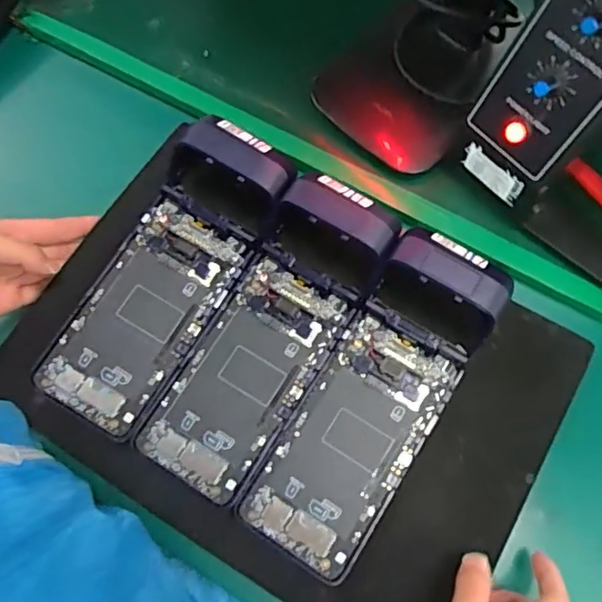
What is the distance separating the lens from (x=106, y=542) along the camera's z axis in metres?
0.309

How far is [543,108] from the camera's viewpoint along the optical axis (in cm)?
36.1

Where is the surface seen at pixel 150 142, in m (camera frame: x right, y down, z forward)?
(-0.124, -0.130, 0.490)

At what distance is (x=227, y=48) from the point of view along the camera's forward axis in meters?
0.491

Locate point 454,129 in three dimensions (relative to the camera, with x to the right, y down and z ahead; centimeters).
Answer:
(11.3, -12.7, 44.2)

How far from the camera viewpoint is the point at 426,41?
1.539ft

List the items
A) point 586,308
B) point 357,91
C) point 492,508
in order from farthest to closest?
point 357,91 → point 586,308 → point 492,508

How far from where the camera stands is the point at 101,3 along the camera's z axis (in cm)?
50.5

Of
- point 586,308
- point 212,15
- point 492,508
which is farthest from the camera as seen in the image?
point 212,15

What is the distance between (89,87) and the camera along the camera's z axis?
50.6 cm

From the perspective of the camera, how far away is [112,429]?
38.7cm

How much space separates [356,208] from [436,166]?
89 millimetres

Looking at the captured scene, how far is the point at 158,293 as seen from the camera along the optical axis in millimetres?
411

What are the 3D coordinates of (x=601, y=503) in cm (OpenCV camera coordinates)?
(19.9, 13.4, 39.6)

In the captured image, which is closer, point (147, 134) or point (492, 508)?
point (492, 508)

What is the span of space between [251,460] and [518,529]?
0.587 feet

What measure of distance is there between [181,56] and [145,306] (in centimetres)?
22.0

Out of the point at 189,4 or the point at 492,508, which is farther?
the point at 189,4

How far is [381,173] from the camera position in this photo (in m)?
0.451

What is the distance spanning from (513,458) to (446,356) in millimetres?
78

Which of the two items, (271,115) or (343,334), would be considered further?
(271,115)

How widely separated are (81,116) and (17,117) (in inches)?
2.21

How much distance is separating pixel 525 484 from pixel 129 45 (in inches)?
17.67
